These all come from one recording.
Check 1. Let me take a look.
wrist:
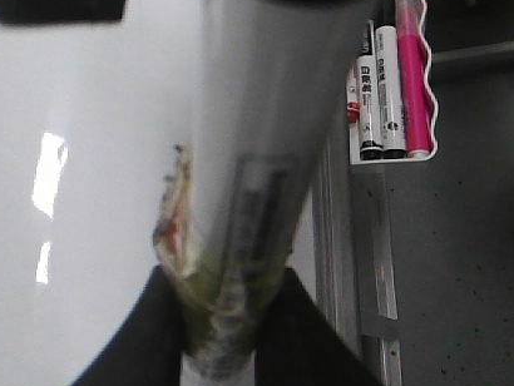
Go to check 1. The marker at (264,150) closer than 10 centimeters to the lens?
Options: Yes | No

Yes

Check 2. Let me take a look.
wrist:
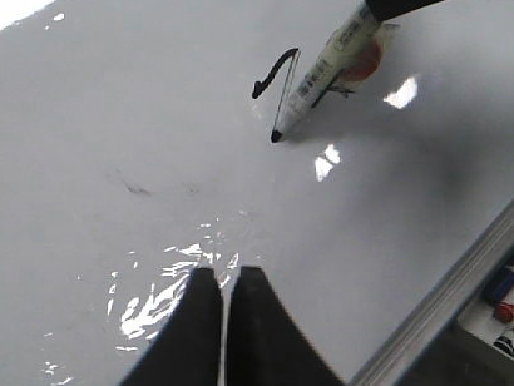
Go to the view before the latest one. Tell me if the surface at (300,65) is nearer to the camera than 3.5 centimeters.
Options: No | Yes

No

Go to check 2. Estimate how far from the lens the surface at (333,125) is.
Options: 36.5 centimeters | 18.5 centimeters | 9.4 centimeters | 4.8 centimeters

36.5 centimeters

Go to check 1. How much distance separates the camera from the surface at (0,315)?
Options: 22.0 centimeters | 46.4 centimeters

22.0 centimeters

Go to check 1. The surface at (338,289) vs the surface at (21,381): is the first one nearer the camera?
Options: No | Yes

No

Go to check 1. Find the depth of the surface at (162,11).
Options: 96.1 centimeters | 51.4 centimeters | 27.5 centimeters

27.5 centimeters

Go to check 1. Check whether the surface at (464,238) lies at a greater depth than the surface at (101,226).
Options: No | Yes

Yes

